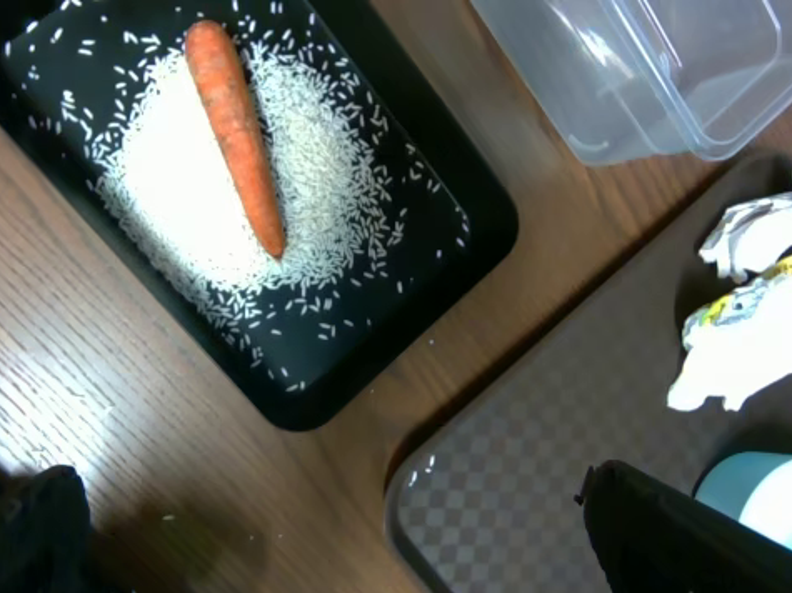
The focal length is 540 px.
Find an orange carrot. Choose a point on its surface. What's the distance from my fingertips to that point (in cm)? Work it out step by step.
Where the fingertips would meet: pixel (327, 492), depth ~ 9.5 cm
Orange carrot: pixel (215, 67), depth ~ 28.1 cm
Forward = object depth - fingertip depth = 28.1 - 9.5 = 18.6 cm
Right of the fingertips ~ -6.0 cm
Down from the fingertips ~ -15.5 cm
Distance = sqrt(forward**2 + right**2 + down**2) = sqrt(18.6**2 + (-6.0)**2 + (-15.5)**2) = 24.9 cm
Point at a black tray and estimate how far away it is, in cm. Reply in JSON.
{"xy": [464, 210], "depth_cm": 34.4}
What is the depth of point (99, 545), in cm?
30.6
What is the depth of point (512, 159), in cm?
35.6
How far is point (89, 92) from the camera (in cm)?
28.9
